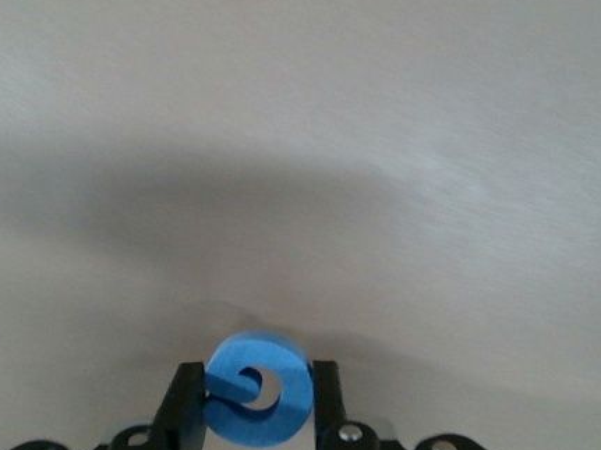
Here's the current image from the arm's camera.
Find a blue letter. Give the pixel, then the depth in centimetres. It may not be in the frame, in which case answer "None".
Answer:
(257, 390), 15.2 centimetres
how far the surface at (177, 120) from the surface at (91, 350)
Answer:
8.8 centimetres
